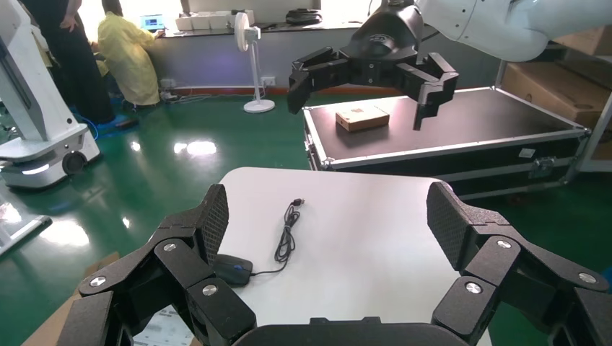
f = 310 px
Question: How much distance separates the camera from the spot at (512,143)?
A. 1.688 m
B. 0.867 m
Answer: A

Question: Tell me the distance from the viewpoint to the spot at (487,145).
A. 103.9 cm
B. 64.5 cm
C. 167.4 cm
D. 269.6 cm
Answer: C

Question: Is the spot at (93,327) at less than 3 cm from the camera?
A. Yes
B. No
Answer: B

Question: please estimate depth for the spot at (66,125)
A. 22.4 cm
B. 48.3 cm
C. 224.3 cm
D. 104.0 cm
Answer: C

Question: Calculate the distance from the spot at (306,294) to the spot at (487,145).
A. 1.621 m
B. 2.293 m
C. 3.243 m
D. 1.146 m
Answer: A

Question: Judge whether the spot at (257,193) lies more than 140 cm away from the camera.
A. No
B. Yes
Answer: A

